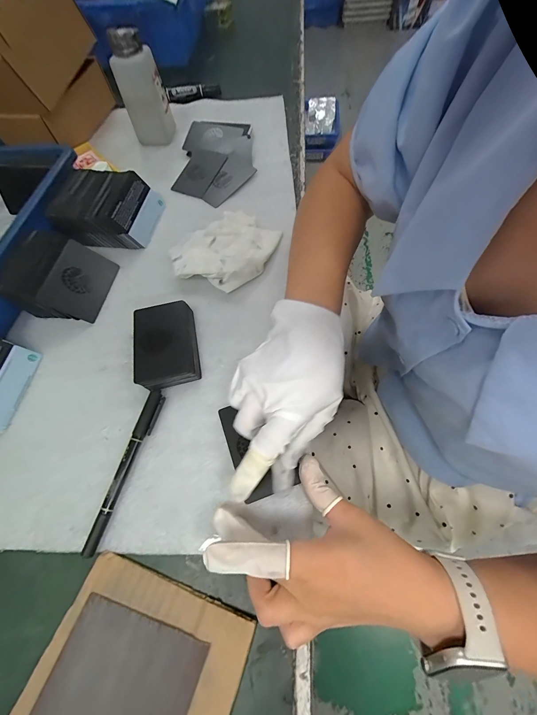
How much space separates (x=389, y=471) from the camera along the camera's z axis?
368 millimetres

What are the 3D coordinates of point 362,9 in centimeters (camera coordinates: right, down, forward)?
(59.3, -219.4, 185.7)

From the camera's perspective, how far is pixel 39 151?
37.6 centimetres

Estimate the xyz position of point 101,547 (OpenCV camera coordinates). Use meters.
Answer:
(-0.133, 0.151, 0.234)

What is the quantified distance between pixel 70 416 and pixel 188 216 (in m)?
0.29

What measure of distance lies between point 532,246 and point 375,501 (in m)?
0.31

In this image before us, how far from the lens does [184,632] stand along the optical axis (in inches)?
8.06

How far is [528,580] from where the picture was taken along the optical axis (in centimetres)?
19.6

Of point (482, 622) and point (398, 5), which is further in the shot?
point (398, 5)

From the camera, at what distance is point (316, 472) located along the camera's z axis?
0.24m

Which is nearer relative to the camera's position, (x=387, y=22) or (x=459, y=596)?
(x=459, y=596)

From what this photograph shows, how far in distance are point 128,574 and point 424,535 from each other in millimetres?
314

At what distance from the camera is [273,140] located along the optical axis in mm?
455

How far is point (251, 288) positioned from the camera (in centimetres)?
34.2

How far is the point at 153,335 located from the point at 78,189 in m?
0.22

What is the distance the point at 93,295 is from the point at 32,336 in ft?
0.26

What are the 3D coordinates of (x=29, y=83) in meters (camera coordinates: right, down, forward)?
(-0.304, -0.349, 0.375)

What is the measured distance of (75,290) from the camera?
328mm

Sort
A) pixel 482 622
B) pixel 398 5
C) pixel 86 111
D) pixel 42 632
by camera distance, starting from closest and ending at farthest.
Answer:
pixel 482 622 → pixel 42 632 → pixel 86 111 → pixel 398 5

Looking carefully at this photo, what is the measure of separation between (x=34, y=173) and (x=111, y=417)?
0.34 meters

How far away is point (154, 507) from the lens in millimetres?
245

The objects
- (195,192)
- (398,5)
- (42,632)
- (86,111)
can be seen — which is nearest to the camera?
(42,632)

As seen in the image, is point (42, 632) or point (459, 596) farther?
point (42, 632)
